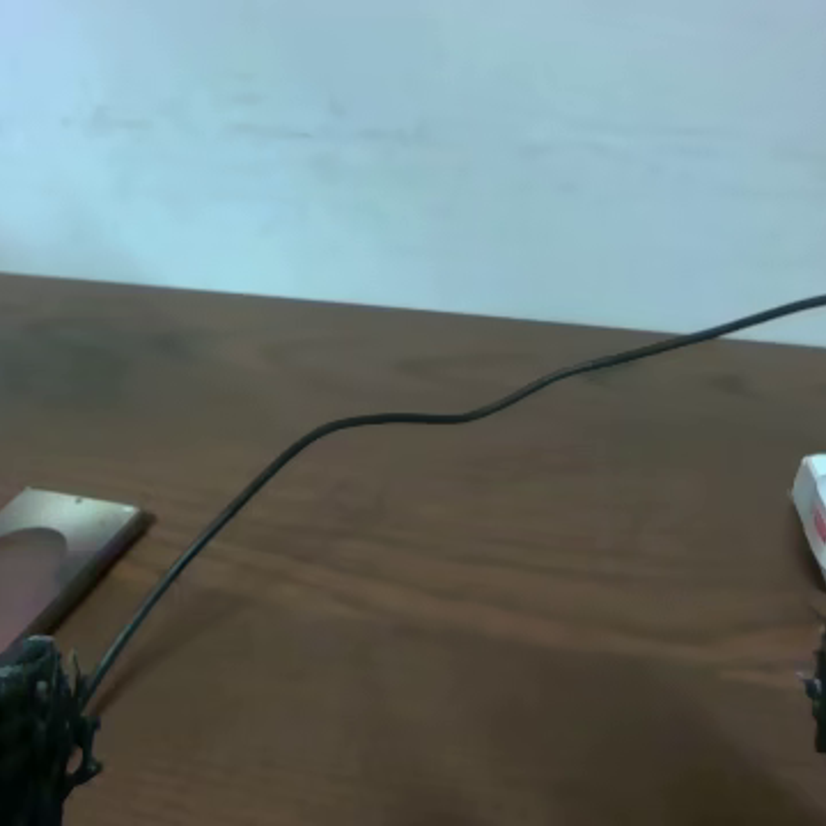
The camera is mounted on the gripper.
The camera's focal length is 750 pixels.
The side offset from the fingertips to the phone located at [1, 586] works out to seven inches left.
In the gripper's forward direction, the gap from the tips to the phone located at [1, 586] measures seven inches.
